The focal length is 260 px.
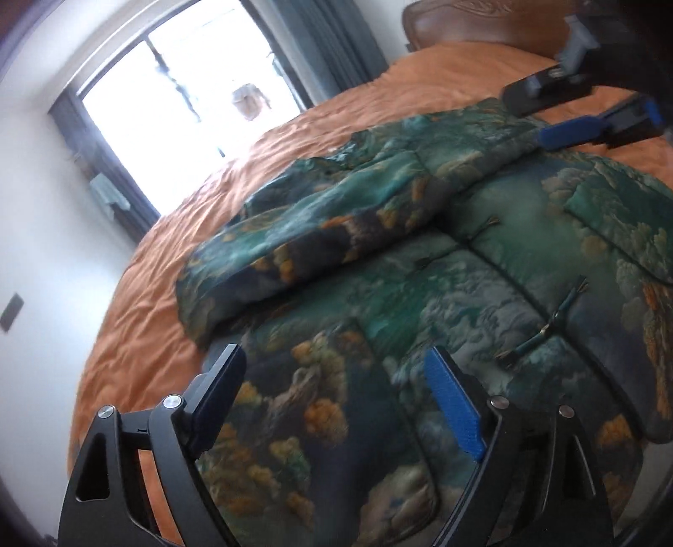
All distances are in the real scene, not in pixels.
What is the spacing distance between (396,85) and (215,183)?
98.6 cm

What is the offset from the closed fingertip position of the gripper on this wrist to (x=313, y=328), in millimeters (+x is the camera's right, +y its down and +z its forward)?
(-13, -3, 35)

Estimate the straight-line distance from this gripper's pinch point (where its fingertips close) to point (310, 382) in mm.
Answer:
28

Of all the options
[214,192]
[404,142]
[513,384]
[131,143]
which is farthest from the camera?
[131,143]

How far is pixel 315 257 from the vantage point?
0.655ft

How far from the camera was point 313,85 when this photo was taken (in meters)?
2.125

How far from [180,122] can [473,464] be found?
127.02 inches

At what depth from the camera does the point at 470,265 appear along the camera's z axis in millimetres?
148

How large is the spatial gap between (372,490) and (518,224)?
0.187 m

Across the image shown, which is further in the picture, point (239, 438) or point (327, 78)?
point (327, 78)

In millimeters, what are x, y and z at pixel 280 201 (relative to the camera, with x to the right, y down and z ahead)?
(-80, -116, 370)

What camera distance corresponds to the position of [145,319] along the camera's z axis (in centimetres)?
37.9

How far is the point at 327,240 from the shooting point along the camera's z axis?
0.198m

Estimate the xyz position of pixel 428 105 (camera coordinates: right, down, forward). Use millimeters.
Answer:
(265, -494, 585)

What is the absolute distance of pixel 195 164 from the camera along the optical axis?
2436mm

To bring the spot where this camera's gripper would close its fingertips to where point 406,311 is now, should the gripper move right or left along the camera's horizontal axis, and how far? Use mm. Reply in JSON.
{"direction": "right", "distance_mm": 41}

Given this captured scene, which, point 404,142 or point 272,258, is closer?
point 272,258

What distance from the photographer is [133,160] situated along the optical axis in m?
2.067

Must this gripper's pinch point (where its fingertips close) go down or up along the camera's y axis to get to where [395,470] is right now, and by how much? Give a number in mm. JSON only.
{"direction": "down", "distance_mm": 53}

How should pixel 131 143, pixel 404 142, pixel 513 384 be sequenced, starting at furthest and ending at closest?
pixel 131 143 > pixel 404 142 > pixel 513 384

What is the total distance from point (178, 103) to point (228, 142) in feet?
2.644

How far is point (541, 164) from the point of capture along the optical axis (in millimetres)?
189

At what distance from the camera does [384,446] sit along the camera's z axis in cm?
10.4

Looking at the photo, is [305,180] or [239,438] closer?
[239,438]

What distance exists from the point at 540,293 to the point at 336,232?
148 millimetres

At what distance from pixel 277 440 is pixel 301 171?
0.402m

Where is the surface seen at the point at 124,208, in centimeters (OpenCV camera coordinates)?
(-214.3, -71.7, 193.3)
